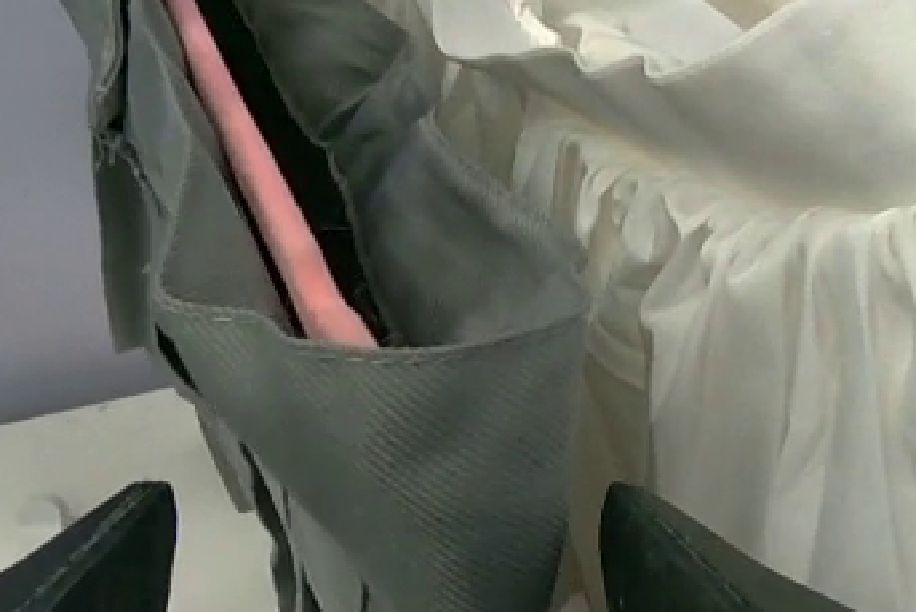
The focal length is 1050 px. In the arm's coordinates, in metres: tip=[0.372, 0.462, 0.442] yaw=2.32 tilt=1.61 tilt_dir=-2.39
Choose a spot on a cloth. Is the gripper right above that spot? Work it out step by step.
Cloth: at (407, 463)
Where the gripper would land: (385, 505)
Offset right in the picture ≈ 0.005 m
Offset up in the picture ≈ -0.013 m, ignoring height (the point only appears above the landing spot because of the viewpoint)
Picture right, in the arm's axes = (cos(yaw), sin(yaw)) = (cos(2.32), sin(2.32)) = (-0.681, 0.732)
Picture up, in the arm's axes = (-sin(yaw), cos(yaw)) = (-0.732, -0.681)
Move = offset right × picture right + offset up × picture up = 0.005 × (-0.681, 0.732) + (-0.013) × (-0.732, -0.681) = (0.006, 0.013) m
New position = tip + move = (0.372, 0.462) + (0.006, 0.013) = (0.378, 0.475) m
Length of the move = √(0.006² + 0.013²) = 0.014 m
Lined up (within 0.02 m)? 0.014 < 0.02, so yes
